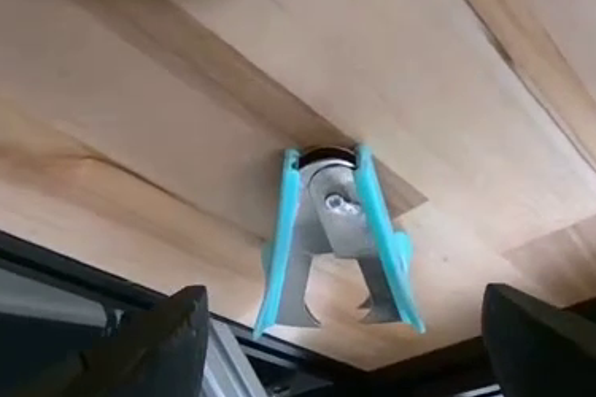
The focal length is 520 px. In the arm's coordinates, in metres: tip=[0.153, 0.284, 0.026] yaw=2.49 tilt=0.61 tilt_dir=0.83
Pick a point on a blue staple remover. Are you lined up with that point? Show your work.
Blue staple remover: pixel (332, 208)
Where the gripper would land if lowered straight down: (355, 221)
Gap right in the picture: about -0.005 m
Gap up in the picture: about 0.004 m
Picture right, in the arm's axes = (cos(yaw), sin(yaw)) = (cos(2.49), sin(2.49)) = (-0.795, 0.606)
Picture up, in the arm's axes = (-sin(yaw), cos(yaw)) = (-0.606, -0.795)
Move = gap right * picture right + gap up * picture up = -0.005 * (-0.795, 0.606) + 0.004 * (-0.606, -0.795) = (0.002, -0.006) m
New position = tip + move = (0.153, 0.284) + (0.002, -0.006) = (0.155, 0.278) m
Distance to move = sqrt(0.002^2 + (-0.006)^2) = 0.006 m
Lined up (within 0.02 m)? 0.006 < 0.02, so yes
